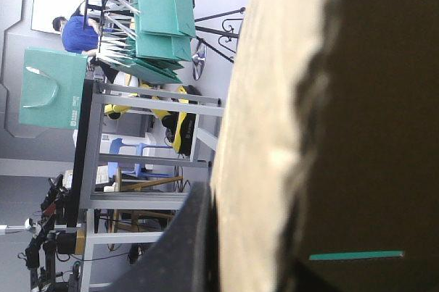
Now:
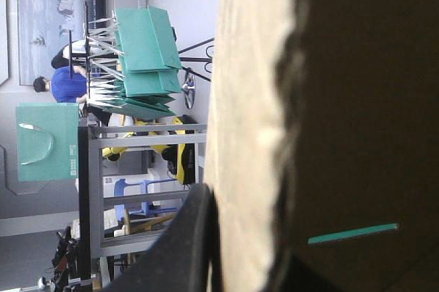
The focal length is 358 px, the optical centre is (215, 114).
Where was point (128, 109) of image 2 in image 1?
[136, 70]
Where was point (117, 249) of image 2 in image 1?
[105, 204]
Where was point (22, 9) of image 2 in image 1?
out of view
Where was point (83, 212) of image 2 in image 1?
[78, 164]
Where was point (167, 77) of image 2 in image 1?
[179, 43]
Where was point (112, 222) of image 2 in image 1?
[103, 177]
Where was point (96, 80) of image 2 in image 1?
[108, 35]
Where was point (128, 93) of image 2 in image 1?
[139, 53]
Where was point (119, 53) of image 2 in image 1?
[135, 11]
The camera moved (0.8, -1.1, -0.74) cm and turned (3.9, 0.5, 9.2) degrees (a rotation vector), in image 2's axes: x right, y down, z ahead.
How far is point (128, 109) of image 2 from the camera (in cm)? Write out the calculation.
Same point in image 1: (136, 70)
Lens distortion: small
Corrected for the turn = (136, 70) rotated by (-3.9, -0.5, -9.2) degrees = (129, 108)
Shift in x = 129 − 128 = 1 px, too small to triangulate
Depth ≈ 249.3 cm
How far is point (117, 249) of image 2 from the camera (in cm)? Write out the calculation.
Same point in image 1: (105, 204)
Lens distortion: small
Corrected for the turn = (105, 204) rotated by (-3.9, -0.5, -9.2) degrees = (117, 248)
Shift in y = 248 − 249 = -1 px, too small to triangulate
Depth ≈ 212.7 cm
